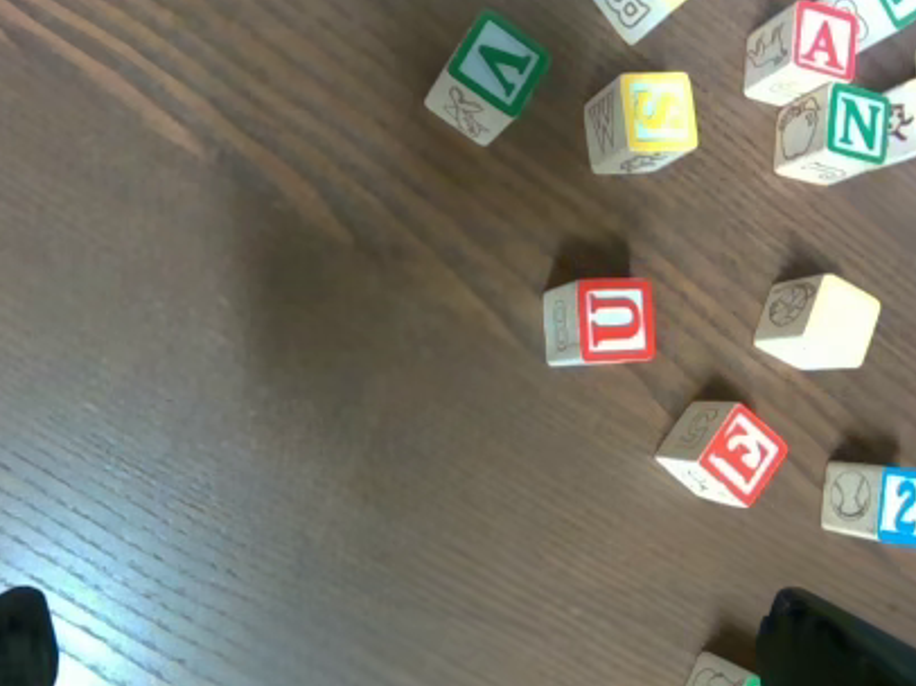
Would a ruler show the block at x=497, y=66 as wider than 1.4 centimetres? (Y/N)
Y
